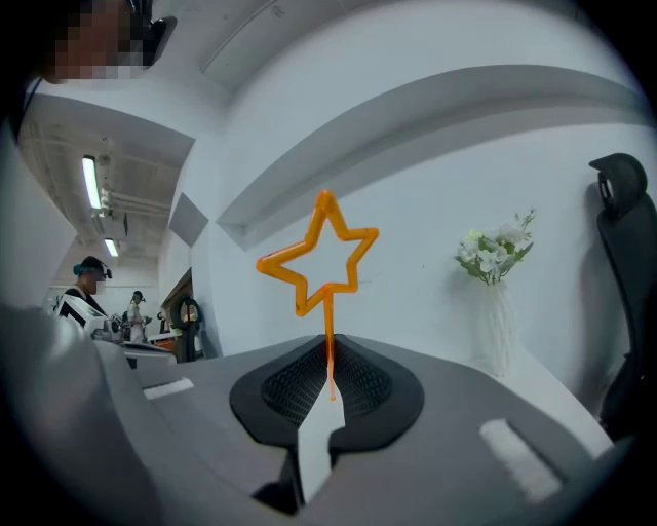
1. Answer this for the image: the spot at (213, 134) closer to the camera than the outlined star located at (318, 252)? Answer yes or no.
no
